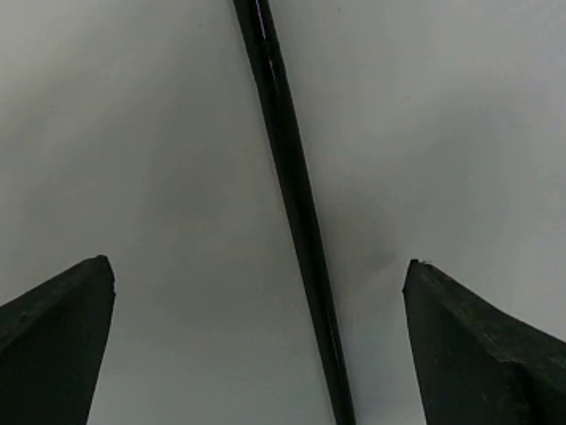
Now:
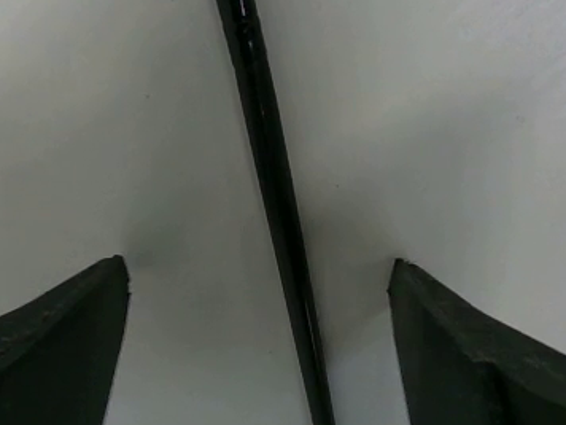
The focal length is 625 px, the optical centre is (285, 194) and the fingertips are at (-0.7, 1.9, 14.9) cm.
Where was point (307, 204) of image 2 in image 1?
[324, 205]
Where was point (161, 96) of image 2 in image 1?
[189, 108]
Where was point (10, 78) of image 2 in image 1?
[50, 93]
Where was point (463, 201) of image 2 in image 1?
[469, 198]
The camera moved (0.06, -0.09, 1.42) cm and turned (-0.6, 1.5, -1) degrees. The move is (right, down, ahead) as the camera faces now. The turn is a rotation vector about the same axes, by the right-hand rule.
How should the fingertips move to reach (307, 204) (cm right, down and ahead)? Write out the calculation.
Match in image 1: (324, 205)
Lens distortion: small
Without the rotation = (324, 205) rotated by (0.6, -1.5, 1) degrees = (307, 199)
Disparity in y = 199 - 204 = -5 px, too small to triangulate
Estimated depth ≈ 14.5 cm
Right of the camera = (x - centre x) * depth / focal length = (307 - 285) * 14.5 / 625 = 0.5 cm
Down from the camera = (y - centre y) * depth / focal length = (204 - 194) * 14.5 / 625 = 0.2 cm
Offset = (right, down, depth) - fingertips = (0.5, 0.2, 14.5) - (-0.7, 1.9, 14.9) = (1.2, -1.7, -0.4) cm
If I closed now, would that point be between the fingertips? maybe
